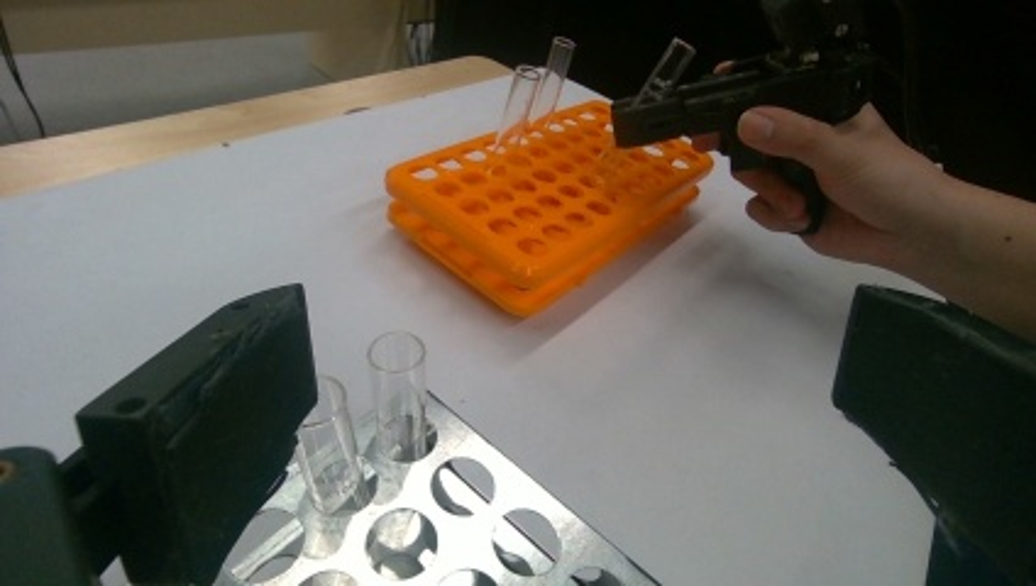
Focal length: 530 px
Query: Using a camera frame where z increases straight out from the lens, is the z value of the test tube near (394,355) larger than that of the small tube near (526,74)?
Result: no
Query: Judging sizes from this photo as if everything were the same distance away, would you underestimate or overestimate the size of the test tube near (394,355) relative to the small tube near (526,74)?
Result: overestimate
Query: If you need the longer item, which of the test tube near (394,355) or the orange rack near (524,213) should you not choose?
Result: the test tube
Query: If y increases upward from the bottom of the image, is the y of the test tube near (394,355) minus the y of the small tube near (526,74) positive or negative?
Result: negative
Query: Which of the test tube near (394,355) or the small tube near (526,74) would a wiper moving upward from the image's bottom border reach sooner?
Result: the test tube
